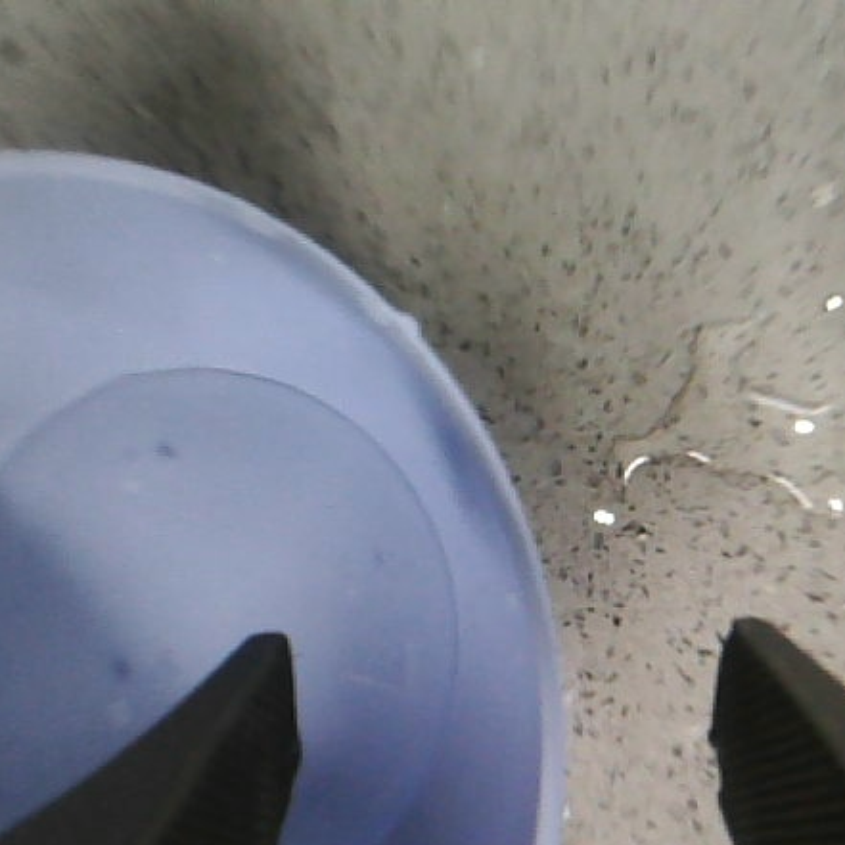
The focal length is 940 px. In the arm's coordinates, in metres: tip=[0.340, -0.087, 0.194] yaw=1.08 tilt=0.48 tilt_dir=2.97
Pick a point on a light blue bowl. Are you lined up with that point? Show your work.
Light blue bowl: pixel (175, 441)
Going straight down, the gripper lands at: (520, 693)
Error right in the image ≈ -0.081 m
Error up in the image ≈ 0.041 m
Image right, in the arm's axes = (cos(yaw), sin(yaw)) = (cos(1.08), sin(1.08)) = (0.471, 0.882)
Image up, in the arm's axes = (-sin(yaw), cos(yaw)) = (-0.882, 0.471)
Move = error right × image right + error up × image up = -0.081 × (0.471, 0.882) + 0.041 × (-0.882, 0.471) = (-0.074, -0.052) m
Target = tip + move = (0.340, -0.087) + (-0.074, -0.052) = (0.266, -0.139) m
Length of the move = √((-0.074)² + (-0.052)²) = 0.090 m
Lined up (within 0.02 m)? 0.090 ≥ 0.02, so no
